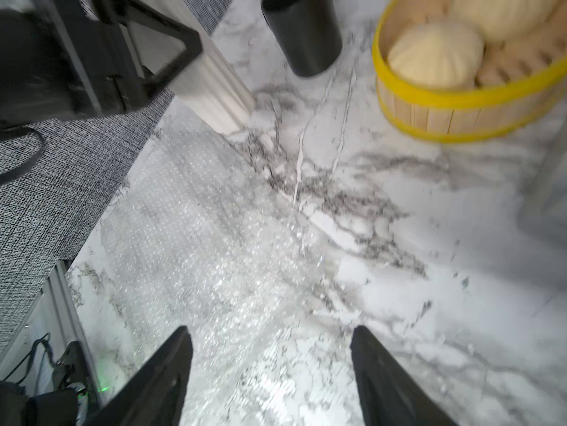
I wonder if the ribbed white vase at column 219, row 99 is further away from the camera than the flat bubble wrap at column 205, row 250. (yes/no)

No.

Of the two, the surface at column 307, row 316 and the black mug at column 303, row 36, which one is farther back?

The black mug at column 303, row 36.

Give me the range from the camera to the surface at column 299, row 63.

Around 13.3in.

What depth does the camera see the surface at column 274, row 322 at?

Around 10.7in.

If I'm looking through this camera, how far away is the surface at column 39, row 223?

Around 18.7in.

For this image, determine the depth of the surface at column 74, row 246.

Around 21.5in.

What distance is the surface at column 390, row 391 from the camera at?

Around 2.7in.

